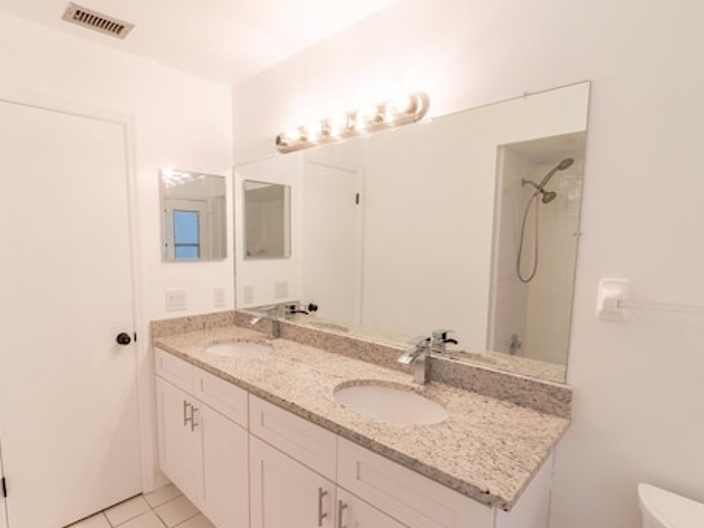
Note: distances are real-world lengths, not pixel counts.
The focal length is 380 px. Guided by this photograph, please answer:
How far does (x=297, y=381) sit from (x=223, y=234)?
3.90 ft

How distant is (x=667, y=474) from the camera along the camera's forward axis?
114 cm

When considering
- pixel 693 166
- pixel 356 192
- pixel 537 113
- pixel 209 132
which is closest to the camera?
pixel 693 166

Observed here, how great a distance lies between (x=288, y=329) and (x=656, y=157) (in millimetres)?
1616

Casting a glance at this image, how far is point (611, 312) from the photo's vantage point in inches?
47.3

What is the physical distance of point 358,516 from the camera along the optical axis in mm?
1089

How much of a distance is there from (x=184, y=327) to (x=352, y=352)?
1.00 metres

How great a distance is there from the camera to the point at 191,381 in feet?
5.55

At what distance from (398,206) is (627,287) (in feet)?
2.77

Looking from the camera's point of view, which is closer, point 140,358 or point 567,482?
point 567,482

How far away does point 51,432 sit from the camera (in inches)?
63.6

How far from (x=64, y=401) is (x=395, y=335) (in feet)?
5.25

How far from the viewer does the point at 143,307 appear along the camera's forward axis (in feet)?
6.25

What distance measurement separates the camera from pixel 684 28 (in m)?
1.11

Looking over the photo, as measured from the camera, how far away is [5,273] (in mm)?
1467

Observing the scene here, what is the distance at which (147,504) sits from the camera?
1.89 m

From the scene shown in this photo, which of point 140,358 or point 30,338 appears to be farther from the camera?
point 140,358

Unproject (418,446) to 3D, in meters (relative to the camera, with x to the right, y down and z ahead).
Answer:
(0.16, 0.48, 1.00)

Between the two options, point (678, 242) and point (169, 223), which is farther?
point (169, 223)

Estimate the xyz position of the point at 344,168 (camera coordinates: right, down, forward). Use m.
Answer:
(-0.06, -0.45, 1.88)

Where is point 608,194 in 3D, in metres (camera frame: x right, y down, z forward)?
(0.72, -0.19, 1.22)

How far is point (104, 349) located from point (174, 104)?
1.35 meters

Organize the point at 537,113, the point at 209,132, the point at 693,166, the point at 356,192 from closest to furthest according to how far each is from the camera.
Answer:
the point at 693,166 → the point at 537,113 → the point at 356,192 → the point at 209,132
